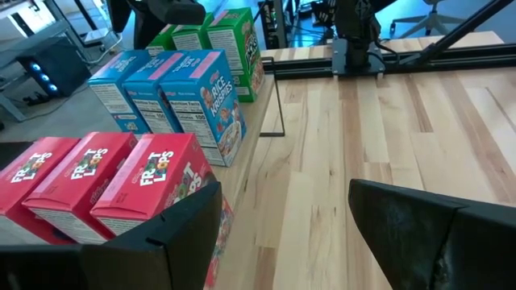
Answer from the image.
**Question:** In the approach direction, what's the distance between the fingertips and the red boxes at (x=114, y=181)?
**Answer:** approx. 53 mm

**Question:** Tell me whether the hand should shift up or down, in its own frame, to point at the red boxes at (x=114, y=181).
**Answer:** down

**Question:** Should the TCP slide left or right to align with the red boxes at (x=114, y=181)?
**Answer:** left

